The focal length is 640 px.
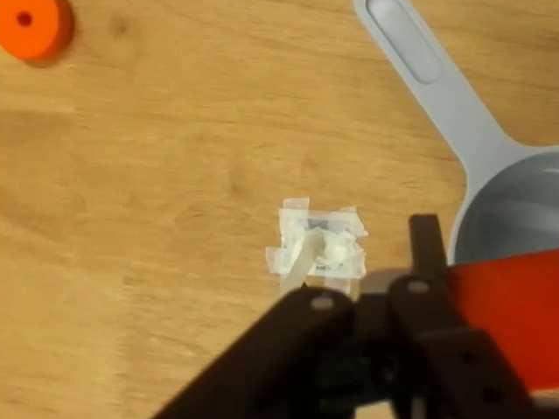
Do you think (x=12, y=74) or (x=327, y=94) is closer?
(x=327, y=94)

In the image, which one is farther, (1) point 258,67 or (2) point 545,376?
(1) point 258,67

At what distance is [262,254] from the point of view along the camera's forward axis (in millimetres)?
316

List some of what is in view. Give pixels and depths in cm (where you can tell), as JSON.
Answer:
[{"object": "red block", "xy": [526, 318], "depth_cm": 14.3}, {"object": "cup", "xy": [552, 203]}]

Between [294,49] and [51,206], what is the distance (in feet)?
0.480

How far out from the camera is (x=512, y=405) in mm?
84

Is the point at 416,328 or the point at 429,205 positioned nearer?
the point at 416,328

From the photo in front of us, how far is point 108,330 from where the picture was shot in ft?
1.130

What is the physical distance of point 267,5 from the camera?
298 mm

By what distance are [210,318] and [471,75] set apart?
0.172 m

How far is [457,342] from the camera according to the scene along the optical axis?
0.323ft

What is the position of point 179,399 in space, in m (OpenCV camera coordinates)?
(-0.014, 0.028, 0.100)

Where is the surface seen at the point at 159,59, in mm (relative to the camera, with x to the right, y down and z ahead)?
(-56, -72, 316)

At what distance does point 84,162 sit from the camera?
0.335m

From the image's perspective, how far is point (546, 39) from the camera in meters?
0.264

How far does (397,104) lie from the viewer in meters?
0.287

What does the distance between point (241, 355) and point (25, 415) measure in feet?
0.974
